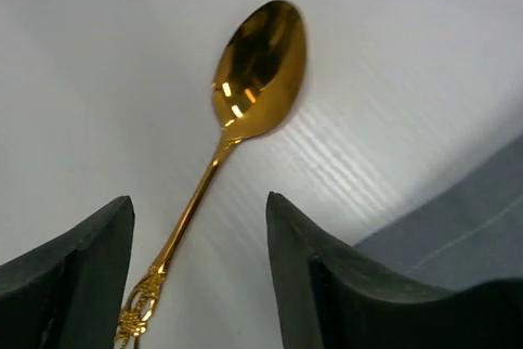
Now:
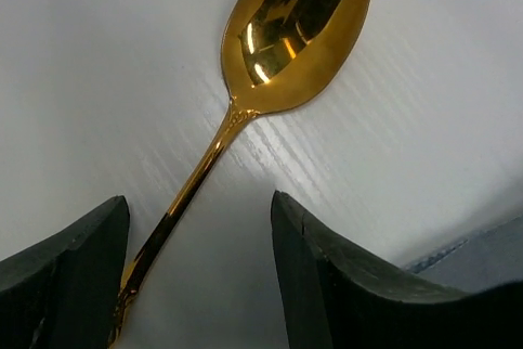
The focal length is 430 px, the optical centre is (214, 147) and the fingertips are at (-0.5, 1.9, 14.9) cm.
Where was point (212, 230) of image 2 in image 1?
[216, 226]
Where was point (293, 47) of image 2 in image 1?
[253, 94]
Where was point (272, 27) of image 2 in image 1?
[239, 80]
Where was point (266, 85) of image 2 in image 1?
[243, 118]
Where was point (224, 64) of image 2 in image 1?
[215, 105]
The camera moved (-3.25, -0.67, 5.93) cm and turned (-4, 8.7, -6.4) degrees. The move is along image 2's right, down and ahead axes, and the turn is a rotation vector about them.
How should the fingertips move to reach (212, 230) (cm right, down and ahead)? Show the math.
Same point in image 1: (216, 226)
Lens distortion: small
Corrected for the turn = (216, 226) rotated by (4, -8.7, 6.4) degrees = (143, 192)
Disparity in x = 143 - 212 = -69 px
Pixels from centre = 143 - 214 = -71 px
Depth = (focal length × move right - pixels from centre × move ahead) / disparity = (430 × (-3.25) - (-71) × 5.93) / (-69) = (-1397.5 - (-421.03)) / (-69) = -976.47 / (-69) = 14.2 cm
Right of the camera = (x - centre x) × depth / focal length = (212 - 214) × 14.2 / 430 = -0.1 cm
Down from the camera = (y - centre y) × depth / focal length = (230 - 147) × 14.2 / 430 = 2.7 cm
From the fingertips = (right, down, depth) - fingertips = (-0.1, 2.7, 14.2) - (-0.5, 1.9, 14.9) = (0.4, 0.8, -0.7) cm
Would closing now pinch that exact spot? yes
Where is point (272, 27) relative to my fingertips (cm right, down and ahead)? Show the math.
Same point in image 1: (239, 80)
Lens distortion: small
Corrected for the turn = (239, 80) rotated by (4, -8.7, 6.4) degrees = (183, 48)
Disparity in x = 183 - 272 = -89 px
Pixels from centre = 183 - 214 = -31 px
Depth = (focal length × move right - pixels from centre × move ahead) / disparity = (430 × (-3.25) - (-31) × 5.93) / (-89) = (-1397.5 - (-183.83)) / (-89) = -1213.67 / (-89) = 13.6 cm
Right of the camera = (x - centre x) × depth / focal length = (272 - 214) × 13.6 / 430 = 1.8 cm
Down from the camera = (y - centre y) × depth / focal length = (27 - 147) × 13.6 / 430 = -3.8 cm
From the fingertips = (right, down, depth) - fingertips = (1.8, -3.8, 13.6) - (-0.5, 1.9, 14.9) = (2.3, -5.7, -1.3) cm
Would closing now pinch that exact spot? no
